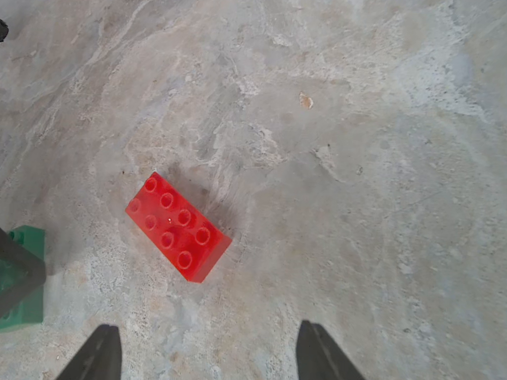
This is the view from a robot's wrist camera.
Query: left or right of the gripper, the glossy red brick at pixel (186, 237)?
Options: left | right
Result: left
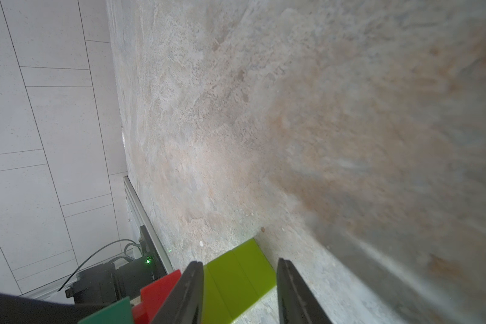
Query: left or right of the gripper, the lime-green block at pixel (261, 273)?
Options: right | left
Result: right
